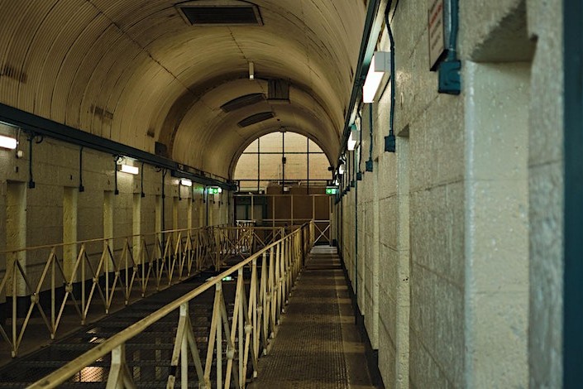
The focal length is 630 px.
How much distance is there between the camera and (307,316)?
8328 millimetres

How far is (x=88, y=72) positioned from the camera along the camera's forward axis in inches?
400

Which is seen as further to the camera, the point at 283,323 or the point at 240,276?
the point at 283,323

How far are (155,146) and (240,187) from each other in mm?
13230

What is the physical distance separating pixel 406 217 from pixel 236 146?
22.4 meters

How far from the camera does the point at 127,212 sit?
1325 cm

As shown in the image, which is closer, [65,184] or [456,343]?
[456,343]

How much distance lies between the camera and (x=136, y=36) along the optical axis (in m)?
10.5

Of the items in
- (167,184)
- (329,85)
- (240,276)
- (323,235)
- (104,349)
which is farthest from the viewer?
(323,235)

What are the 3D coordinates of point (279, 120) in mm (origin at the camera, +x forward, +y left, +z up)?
(24531, 453, 2898)

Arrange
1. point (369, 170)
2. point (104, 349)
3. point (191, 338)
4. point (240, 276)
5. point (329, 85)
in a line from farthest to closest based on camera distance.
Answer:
point (329, 85)
point (369, 170)
point (240, 276)
point (191, 338)
point (104, 349)

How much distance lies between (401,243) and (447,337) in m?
1.44

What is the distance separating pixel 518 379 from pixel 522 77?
957 millimetres

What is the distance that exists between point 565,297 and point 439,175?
1235 millimetres

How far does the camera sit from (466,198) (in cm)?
199

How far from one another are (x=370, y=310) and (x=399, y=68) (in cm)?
285

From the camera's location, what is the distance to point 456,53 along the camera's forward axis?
216 centimetres

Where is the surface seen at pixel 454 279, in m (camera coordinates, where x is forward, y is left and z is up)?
(2.16, -0.56, -0.29)

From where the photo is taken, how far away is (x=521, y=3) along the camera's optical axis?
153 cm

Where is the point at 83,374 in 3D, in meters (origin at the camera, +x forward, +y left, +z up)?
(5.94, 1.97, -1.70)

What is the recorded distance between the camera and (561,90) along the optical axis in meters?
1.25

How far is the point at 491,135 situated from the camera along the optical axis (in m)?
1.98

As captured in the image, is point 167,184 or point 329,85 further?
point 167,184
